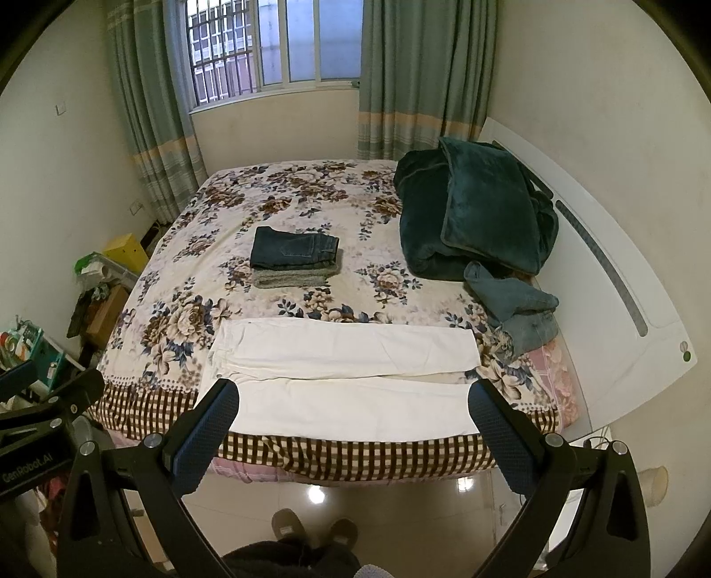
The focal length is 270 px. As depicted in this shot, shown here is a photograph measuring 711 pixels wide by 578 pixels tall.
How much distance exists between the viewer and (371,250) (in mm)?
1080

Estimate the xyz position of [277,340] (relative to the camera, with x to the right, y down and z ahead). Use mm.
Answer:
(-234, 129, 803)

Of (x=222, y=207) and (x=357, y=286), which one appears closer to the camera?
(x=357, y=286)

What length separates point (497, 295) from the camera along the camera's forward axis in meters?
0.840

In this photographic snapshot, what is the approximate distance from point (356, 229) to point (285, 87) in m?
1.325

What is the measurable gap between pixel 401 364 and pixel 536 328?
497 millimetres

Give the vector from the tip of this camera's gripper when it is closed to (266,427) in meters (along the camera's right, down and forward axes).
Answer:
(-0.233, 0.305, 0.516)

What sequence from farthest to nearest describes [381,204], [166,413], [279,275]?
[381,204] → [279,275] → [166,413]

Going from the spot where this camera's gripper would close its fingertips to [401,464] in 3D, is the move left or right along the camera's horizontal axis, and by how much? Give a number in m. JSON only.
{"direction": "right", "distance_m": 0.122}

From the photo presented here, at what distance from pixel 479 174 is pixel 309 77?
144.4 centimetres

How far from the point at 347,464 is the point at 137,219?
7.880ft

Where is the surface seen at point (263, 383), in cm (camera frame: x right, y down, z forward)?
(-25.6, 24.0, 71.8)

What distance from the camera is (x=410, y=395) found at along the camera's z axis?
2.322ft

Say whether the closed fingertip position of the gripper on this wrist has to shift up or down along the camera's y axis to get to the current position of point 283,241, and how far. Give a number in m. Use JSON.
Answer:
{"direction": "up", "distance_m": 0.229}

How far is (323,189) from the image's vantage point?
54.50 inches

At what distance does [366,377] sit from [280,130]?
1.746m

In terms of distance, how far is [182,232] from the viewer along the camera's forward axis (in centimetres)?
117.7

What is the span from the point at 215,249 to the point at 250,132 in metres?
1.131

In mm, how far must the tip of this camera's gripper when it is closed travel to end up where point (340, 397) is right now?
618

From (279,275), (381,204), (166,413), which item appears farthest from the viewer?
(381,204)

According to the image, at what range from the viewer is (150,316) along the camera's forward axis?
837 mm

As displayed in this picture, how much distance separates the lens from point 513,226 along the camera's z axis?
2.770ft

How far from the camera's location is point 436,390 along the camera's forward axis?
0.714 metres

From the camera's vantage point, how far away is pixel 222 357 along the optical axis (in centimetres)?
74.6

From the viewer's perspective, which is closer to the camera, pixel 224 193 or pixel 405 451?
pixel 405 451

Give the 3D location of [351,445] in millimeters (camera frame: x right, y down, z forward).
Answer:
(-9, 375, 629)

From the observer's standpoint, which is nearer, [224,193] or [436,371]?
[436,371]
